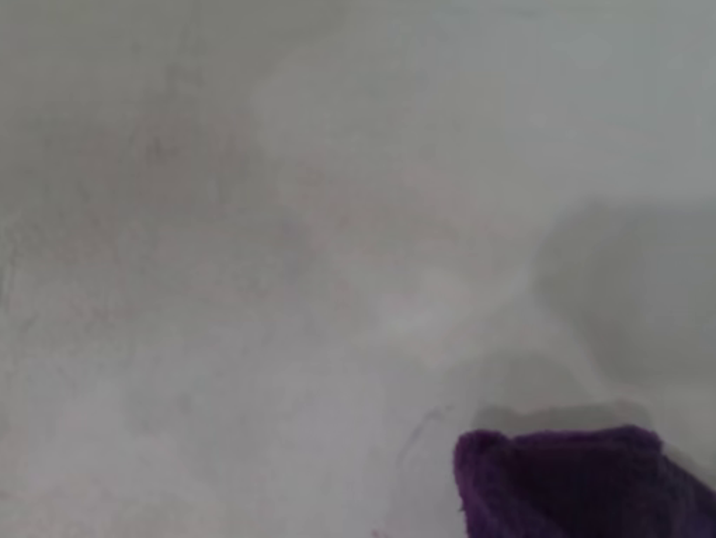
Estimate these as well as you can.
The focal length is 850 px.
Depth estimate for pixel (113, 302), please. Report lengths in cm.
24 cm
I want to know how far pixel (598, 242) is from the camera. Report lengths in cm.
26 cm
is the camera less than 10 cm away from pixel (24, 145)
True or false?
False
